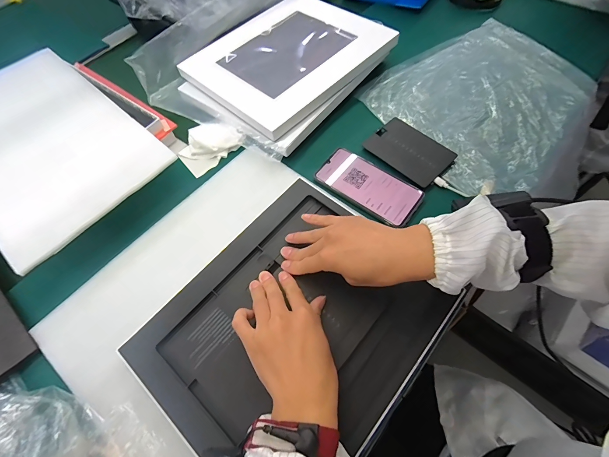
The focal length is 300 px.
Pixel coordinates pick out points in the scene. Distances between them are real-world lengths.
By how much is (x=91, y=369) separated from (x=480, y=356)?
1.06 metres

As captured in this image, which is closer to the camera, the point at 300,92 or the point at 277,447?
the point at 277,447

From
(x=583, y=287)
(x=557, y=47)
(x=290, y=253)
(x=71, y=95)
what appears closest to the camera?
(x=583, y=287)

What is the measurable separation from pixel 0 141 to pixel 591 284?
71.7 cm

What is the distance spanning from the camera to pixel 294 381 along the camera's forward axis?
24.8 centimetres

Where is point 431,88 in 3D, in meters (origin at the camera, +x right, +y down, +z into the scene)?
(0.225, -0.247, 0.530)

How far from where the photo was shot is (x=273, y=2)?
0.59 m

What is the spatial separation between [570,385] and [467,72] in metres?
0.84

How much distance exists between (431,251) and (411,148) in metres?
0.24

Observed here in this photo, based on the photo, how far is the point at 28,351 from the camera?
0.35 m

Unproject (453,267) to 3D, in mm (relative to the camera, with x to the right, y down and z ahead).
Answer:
(126, 33, 254)

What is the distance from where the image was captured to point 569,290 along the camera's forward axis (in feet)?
0.85

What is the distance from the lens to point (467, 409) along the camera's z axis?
45.2 centimetres

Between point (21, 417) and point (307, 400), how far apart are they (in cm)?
28.9

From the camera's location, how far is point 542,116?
476 millimetres

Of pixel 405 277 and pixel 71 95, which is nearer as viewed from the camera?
pixel 405 277

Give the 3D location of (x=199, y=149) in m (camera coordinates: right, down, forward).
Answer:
(-0.167, -0.126, 0.475)

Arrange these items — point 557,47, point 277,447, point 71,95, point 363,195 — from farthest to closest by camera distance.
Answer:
point 557,47, point 71,95, point 363,195, point 277,447

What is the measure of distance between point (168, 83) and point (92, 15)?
0.90 metres

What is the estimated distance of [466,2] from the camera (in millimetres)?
617

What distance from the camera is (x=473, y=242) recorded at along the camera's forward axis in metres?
0.25

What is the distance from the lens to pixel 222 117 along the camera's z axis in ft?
1.61

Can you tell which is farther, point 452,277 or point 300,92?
point 300,92
